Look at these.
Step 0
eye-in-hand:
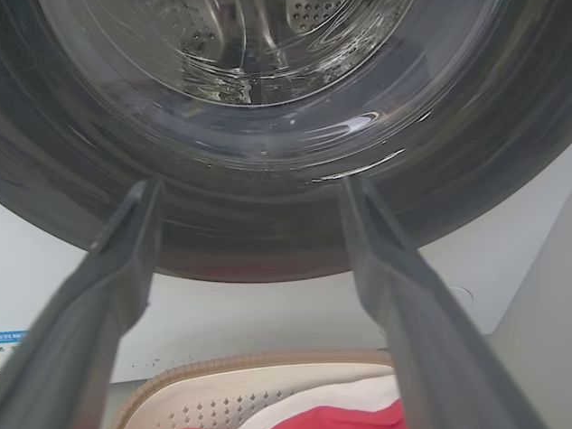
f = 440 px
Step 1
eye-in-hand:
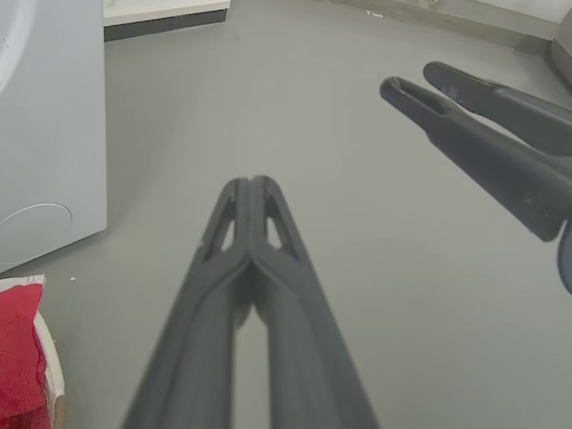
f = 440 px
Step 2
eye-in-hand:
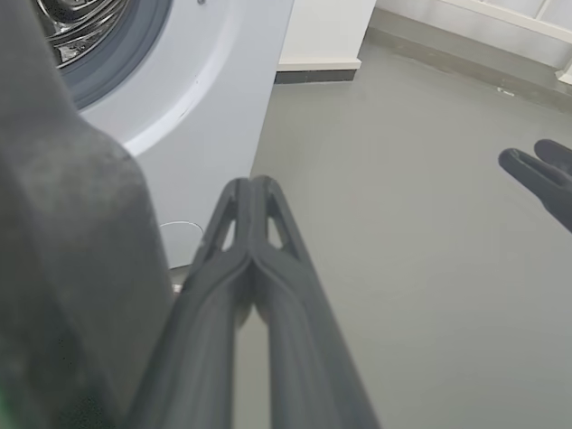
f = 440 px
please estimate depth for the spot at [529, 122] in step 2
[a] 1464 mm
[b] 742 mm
[a] 1464 mm
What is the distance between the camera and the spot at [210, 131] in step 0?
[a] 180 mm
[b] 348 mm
[b] 348 mm
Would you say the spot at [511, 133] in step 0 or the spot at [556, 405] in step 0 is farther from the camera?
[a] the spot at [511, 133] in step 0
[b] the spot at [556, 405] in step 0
[b] the spot at [556, 405] in step 0
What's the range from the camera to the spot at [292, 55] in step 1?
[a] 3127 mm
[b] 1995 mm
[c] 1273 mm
[c] 1273 mm
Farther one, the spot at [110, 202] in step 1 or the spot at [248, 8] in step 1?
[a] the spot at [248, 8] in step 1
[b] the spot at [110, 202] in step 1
[a] the spot at [248, 8] in step 1
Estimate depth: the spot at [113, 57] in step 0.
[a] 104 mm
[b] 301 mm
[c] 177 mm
[b] 301 mm
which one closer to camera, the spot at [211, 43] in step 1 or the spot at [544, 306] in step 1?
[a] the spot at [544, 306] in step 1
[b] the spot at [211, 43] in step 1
[a] the spot at [544, 306] in step 1
